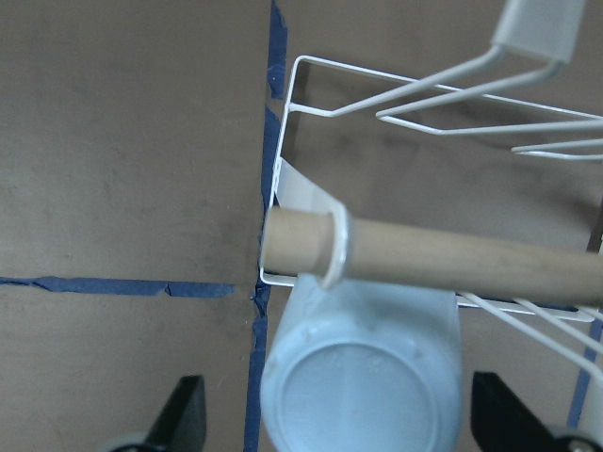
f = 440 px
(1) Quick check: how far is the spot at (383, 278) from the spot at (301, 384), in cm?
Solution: 4.8 centimeters
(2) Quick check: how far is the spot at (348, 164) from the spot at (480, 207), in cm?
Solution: 9.1 centimeters
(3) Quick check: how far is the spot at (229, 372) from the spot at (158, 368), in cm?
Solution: 4.5 centimeters
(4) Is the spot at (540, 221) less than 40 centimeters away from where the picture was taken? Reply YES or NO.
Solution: YES
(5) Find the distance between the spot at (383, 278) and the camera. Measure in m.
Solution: 0.091 meters
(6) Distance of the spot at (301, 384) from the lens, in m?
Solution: 0.121 meters
